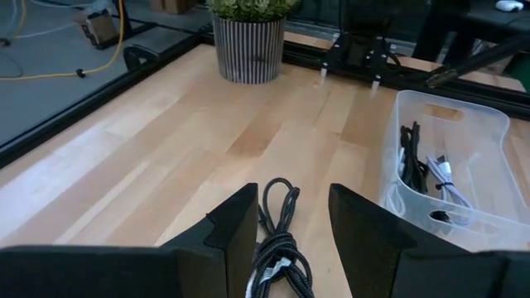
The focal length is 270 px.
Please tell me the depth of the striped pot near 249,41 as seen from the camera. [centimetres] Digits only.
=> 47
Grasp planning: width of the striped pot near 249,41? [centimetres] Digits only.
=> 13
